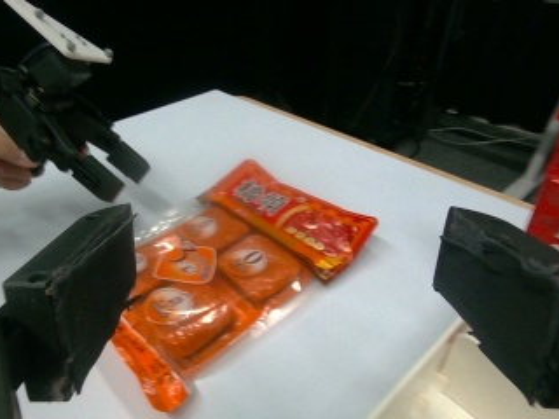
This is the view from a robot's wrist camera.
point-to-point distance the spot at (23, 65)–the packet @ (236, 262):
23.6 cm.
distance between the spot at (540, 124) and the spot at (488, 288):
230.8 cm.
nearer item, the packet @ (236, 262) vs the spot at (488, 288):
The spot at (488, 288).
